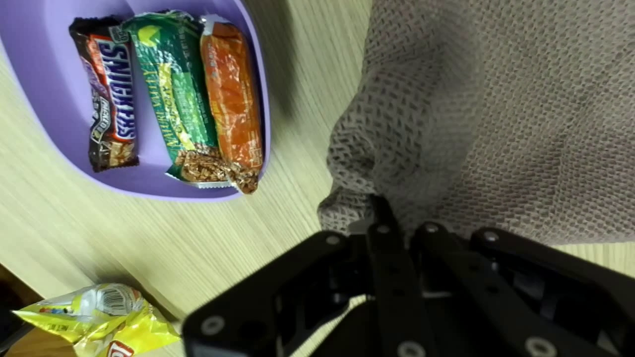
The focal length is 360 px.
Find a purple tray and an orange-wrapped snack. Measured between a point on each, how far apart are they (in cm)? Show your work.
Purple tray: pixel (40, 52), depth ~ 26.5 cm
Orange-wrapped snack: pixel (223, 41), depth ~ 20.9 cm
Offset in the image plane ~ 14.9 cm
Depth offset = 26.5 - 20.9 = 5.6 cm
Distance = sqrt(offset in the image plane**2 + depth offset**2) = sqrt(14.9**2 + 5.6**2) = 15.9 cm
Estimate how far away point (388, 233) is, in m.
0.116
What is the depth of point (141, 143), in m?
0.309
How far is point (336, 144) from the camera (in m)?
0.165
